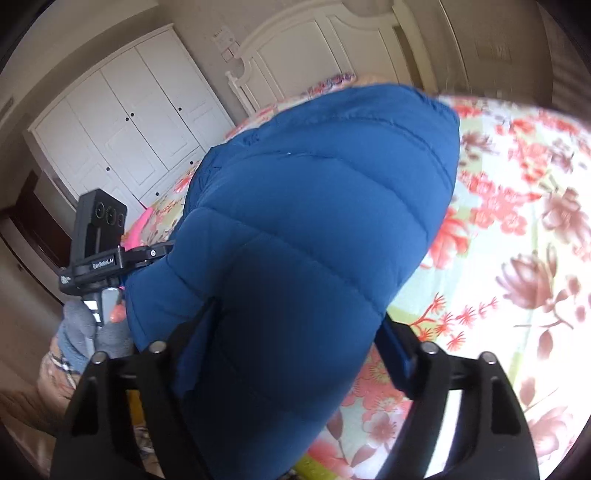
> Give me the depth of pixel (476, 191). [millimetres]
169
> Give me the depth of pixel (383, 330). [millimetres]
91
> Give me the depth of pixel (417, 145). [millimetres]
121
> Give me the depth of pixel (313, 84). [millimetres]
1144
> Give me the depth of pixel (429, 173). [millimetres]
120
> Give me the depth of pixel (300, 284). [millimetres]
93
